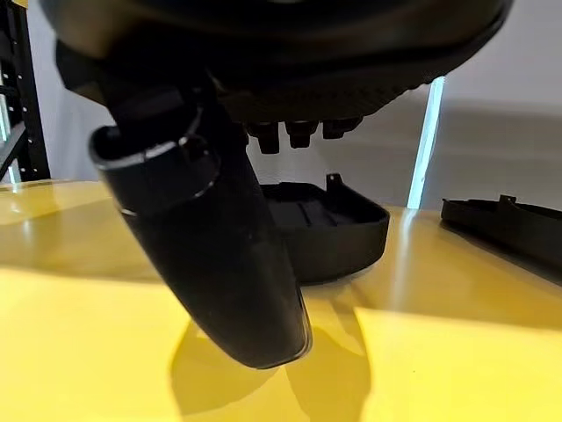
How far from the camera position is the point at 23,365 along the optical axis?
0.095 m

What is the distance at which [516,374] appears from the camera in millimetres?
102

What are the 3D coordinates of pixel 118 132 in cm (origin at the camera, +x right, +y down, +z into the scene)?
(-3.4, -1.8, 5.6)

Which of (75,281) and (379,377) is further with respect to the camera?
(75,281)

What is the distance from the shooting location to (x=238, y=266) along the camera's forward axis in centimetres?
6.2

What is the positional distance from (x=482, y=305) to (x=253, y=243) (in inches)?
6.31

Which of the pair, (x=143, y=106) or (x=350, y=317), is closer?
(x=143, y=106)

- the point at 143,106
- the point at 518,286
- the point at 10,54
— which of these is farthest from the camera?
the point at 10,54

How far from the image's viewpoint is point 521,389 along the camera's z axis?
0.313 feet

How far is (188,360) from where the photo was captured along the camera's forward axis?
10.0cm

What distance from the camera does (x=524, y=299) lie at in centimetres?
16.4

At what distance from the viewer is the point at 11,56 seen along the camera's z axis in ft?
1.914

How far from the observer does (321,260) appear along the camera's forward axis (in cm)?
14.6

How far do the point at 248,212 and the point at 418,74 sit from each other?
0.047 meters

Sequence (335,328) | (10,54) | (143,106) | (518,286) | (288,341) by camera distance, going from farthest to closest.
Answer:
1. (10,54)
2. (518,286)
3. (335,328)
4. (288,341)
5. (143,106)

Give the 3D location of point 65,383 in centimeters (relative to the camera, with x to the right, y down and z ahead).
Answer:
(-7.4, 5.6, 8.9)

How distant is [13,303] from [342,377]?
158 millimetres

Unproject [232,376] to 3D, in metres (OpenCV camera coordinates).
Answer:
(-0.017, 0.055, 0.092)

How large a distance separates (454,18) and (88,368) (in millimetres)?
144

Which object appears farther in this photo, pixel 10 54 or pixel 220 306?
pixel 10 54

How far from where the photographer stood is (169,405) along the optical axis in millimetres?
80

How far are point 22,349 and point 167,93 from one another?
0.394 feet

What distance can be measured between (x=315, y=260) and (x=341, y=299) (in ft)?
0.081
